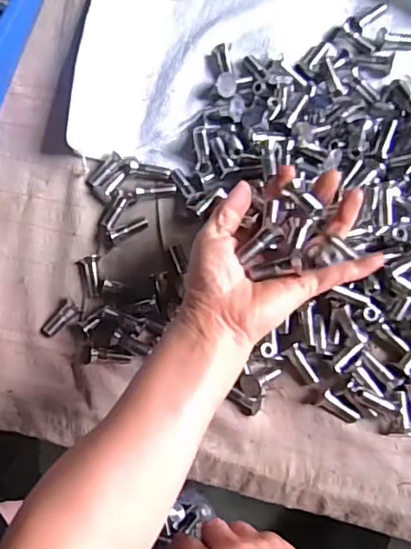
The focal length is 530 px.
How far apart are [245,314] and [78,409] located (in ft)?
0.547

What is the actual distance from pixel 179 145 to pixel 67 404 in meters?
0.245

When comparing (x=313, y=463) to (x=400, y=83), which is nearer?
(x=313, y=463)

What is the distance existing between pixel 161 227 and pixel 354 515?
285 mm

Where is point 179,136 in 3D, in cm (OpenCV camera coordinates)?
(-2.6, -12.1, 48.2)

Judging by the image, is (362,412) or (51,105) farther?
(51,105)

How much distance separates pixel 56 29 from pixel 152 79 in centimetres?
10.5

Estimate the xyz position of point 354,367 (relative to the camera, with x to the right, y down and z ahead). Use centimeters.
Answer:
(11.4, 7.5, 43.8)

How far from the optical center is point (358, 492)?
42.8 centimetres

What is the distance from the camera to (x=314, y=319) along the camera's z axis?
448mm

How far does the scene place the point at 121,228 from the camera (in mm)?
453

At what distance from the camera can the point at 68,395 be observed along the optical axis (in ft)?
1.373

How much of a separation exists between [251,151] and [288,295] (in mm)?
157

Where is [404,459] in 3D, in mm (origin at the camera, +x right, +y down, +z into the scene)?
(151, 146, 437)

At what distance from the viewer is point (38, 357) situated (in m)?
0.428

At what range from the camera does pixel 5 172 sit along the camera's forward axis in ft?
1.508

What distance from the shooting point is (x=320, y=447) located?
1.422 feet

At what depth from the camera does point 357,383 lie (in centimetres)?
43.6

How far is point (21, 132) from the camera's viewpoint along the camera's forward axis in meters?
0.472

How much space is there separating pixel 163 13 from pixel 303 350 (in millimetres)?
336
